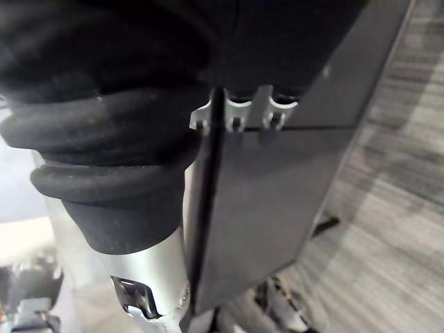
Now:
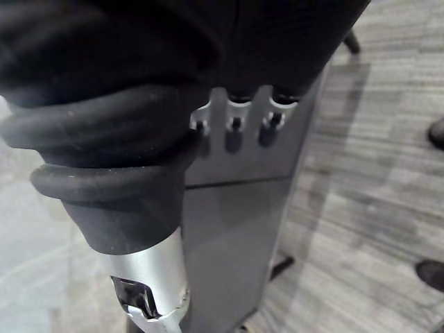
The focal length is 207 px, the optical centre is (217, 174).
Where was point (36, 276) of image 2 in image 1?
hidden
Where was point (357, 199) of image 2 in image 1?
[428, 158]
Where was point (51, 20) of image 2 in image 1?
on the gripper
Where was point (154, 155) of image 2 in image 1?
on the gripper
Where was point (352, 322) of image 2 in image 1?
[394, 285]
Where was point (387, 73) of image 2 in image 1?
out of view
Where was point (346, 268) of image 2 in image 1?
[399, 233]
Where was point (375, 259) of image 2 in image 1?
[436, 226]
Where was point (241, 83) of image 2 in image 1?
on the gripper
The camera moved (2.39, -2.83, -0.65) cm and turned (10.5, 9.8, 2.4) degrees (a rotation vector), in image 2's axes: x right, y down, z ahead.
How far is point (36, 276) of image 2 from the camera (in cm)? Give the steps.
Same point in image 1: hidden, so can't triangulate
Estimated depth: about 21.5 cm
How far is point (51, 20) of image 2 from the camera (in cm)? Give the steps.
Same point in image 1: it moves with the camera, so can't triangulate
Estimated depth: about 3.6 cm
